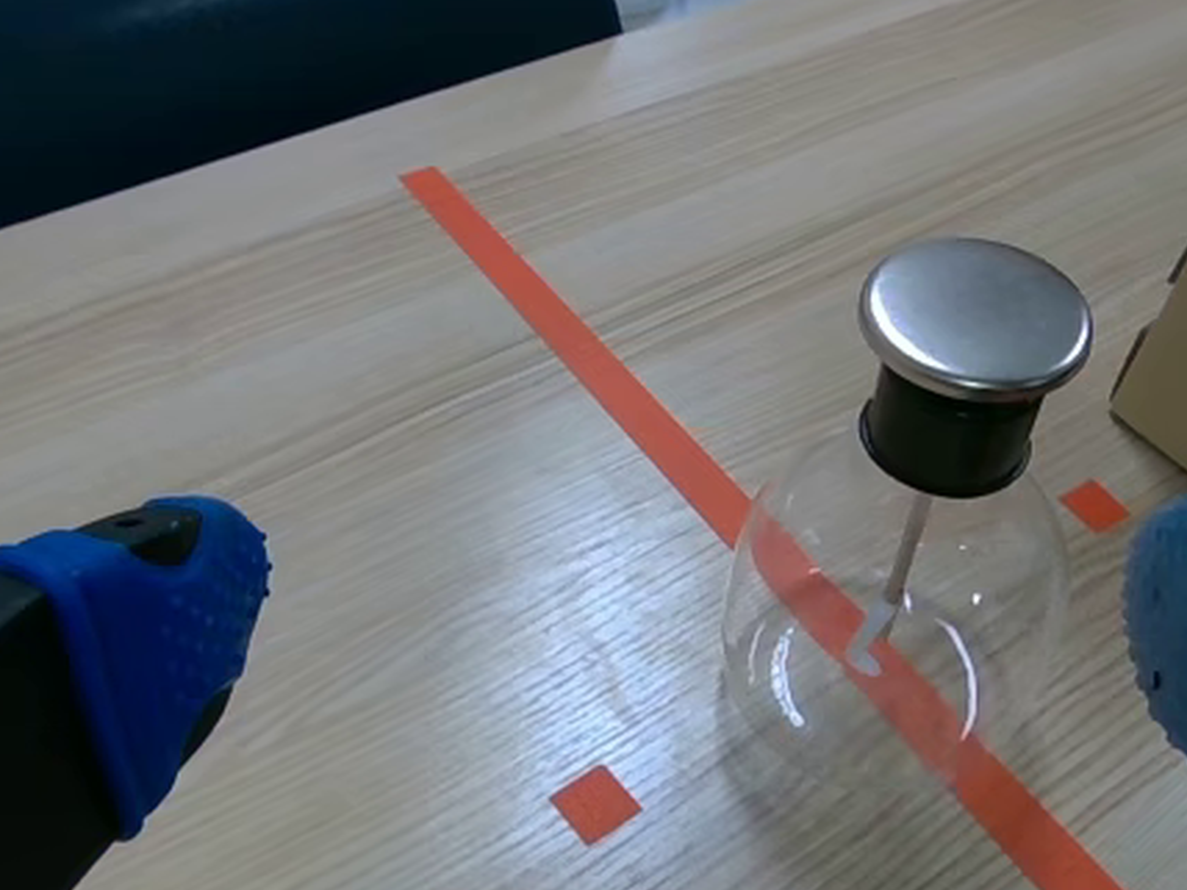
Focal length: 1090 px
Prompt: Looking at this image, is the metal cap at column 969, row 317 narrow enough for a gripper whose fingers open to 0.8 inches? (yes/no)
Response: no

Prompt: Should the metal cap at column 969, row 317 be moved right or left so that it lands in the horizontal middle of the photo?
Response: left

